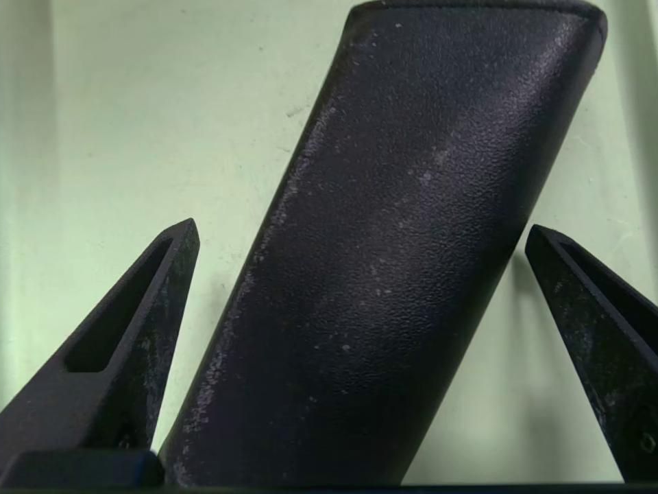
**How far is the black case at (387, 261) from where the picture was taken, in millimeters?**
111

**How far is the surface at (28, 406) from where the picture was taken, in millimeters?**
68

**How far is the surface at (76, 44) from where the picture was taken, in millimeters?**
198

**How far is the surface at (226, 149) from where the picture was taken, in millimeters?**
172

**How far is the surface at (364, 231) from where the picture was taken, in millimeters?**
114

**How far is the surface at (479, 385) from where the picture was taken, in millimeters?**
139

